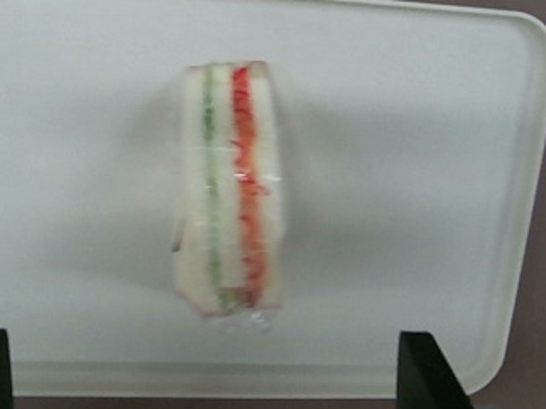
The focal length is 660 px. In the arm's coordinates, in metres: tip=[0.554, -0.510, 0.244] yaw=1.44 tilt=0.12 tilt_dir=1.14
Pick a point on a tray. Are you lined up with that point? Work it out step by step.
Tray: pixel (416, 103)
Going straight down, the gripper lands at: (193, 154)
Offset right in the image ≈ 0.141 m
Offset up in the image ≈ 0.017 m
Image right, in the arm's axes = (cos(yaw), sin(yaw)) = (cos(1.44), sin(1.44)) = (0.130, 0.991)
Image up, in the arm's axes = (-sin(yaw), cos(yaw)) = (-0.991, 0.130)
Move = offset right × image right + offset up × image up = 0.141 × (0.130, 0.991) + 0.017 × (-0.991, 0.130) = (0.001, 0.142) m
Goal = tip + move = (0.554, -0.510) + (0.001, 0.142) = (0.555, -0.368) m
Distance to move = √(0.001² + 0.142²) = 0.142 m
Lined up (within 0.02 m)? 0.142 ≥ 0.02, so no
